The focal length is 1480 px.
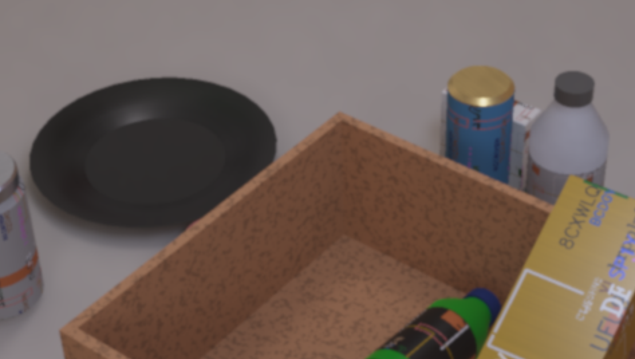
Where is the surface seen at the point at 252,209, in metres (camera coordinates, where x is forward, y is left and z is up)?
(1.091, 0.048, -0.022)

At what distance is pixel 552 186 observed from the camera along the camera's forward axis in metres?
1.136

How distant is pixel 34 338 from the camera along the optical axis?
113.9cm

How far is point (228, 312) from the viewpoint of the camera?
111.9 centimetres

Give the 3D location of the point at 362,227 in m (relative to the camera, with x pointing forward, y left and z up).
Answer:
(1.197, -0.036, -0.038)

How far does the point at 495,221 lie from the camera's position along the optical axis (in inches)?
43.02

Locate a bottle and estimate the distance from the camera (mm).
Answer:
(430, 351), 1020 mm

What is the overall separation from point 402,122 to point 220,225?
324 mm

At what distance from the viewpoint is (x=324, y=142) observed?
44.78 inches

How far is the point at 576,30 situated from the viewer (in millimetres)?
1451

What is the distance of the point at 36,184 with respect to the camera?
1.258 metres

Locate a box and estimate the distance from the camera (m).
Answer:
(563, 335), 0.855 m

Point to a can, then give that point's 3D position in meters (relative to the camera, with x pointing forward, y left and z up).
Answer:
(480,121), at (1.146, -0.126, 0.045)

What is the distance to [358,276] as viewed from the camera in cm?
117.7
